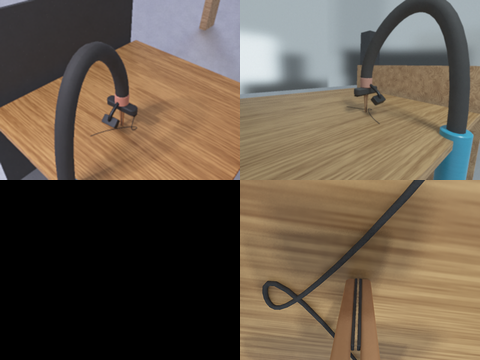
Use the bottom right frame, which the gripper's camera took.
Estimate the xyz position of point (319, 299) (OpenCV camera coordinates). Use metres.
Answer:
(-0.026, 0.019, 0.105)

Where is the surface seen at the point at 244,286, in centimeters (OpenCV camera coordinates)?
(-7.2, 1.0, 10.1)

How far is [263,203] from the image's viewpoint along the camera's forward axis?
6.8 centimetres

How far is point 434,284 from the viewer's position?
0.092 meters

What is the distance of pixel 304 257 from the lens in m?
0.084

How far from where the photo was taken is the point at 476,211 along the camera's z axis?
2.57 inches

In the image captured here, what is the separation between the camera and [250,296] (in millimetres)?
107

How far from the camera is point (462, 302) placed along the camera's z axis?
0.100 metres

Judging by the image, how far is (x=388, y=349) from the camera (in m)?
0.145

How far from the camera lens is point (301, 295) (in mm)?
100

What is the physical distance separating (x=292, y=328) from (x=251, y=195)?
10.1 cm

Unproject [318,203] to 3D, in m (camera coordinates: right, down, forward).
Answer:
(-0.017, -0.027, 0.066)

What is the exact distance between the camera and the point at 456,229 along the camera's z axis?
0.071 meters
